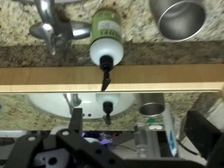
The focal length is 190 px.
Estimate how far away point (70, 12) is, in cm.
43.2
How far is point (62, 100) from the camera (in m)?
0.68
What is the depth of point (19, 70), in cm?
45.9
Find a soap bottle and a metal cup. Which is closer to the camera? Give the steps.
Soap bottle: pixel (106, 39), depth ≈ 35.9 cm
Metal cup: pixel (182, 20), depth ≈ 40.9 cm
Comparison: 35.9 < 40.9
Closer to the camera: soap bottle
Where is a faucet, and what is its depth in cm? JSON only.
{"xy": [48, 28], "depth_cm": 32.8}
